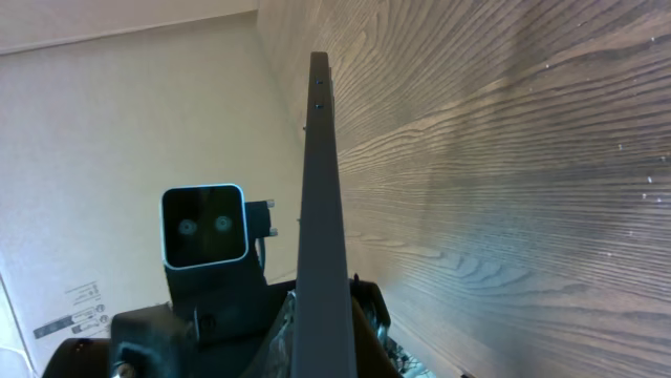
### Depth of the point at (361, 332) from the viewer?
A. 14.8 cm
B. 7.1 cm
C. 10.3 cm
B

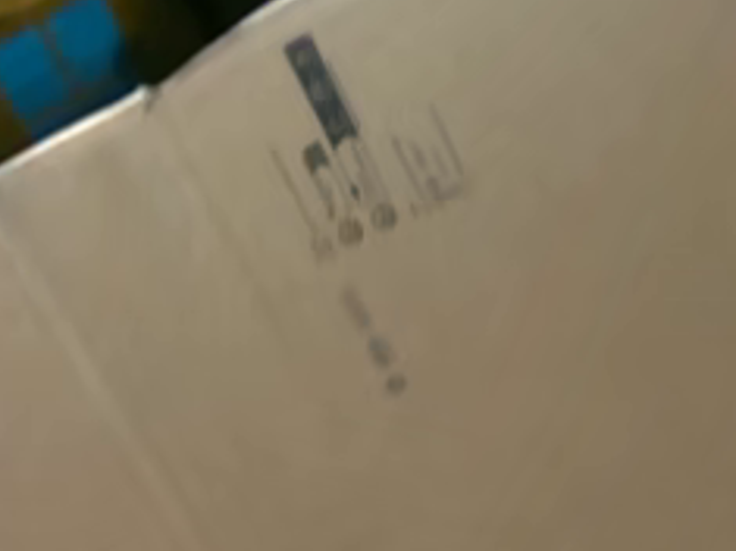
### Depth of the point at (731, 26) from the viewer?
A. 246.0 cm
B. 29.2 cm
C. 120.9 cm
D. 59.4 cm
D

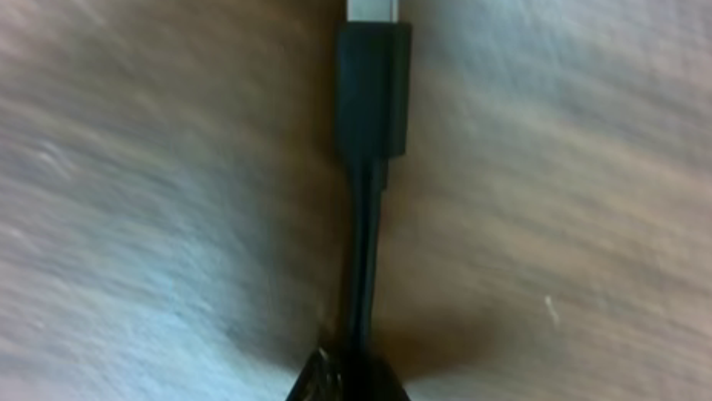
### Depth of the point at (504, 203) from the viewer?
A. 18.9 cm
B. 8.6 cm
B

